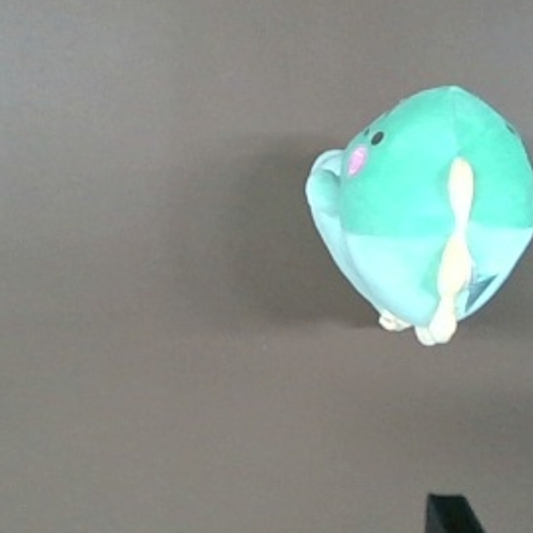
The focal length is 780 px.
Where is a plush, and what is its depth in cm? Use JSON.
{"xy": [426, 208], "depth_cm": 38.3}
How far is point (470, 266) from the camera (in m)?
0.38
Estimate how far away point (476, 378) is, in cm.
56.5
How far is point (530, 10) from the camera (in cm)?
53.9
